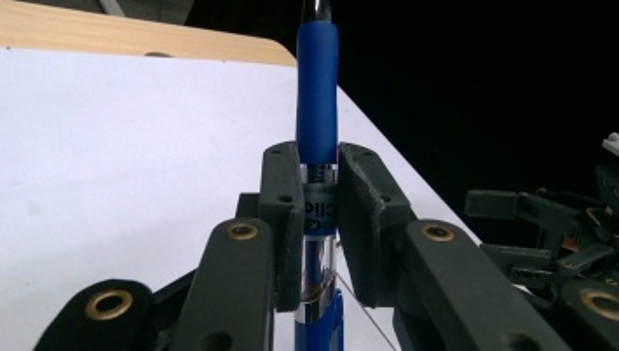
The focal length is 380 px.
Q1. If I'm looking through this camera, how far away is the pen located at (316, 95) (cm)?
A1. The depth is 10.0cm.

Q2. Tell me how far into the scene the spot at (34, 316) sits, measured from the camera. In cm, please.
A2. It's roughly 16.8cm from the lens.

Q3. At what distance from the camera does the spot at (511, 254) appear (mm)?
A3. 248mm or so.

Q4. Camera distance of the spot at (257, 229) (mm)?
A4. It's about 73mm away.

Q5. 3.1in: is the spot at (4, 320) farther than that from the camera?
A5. Yes

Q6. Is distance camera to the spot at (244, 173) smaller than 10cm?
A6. No

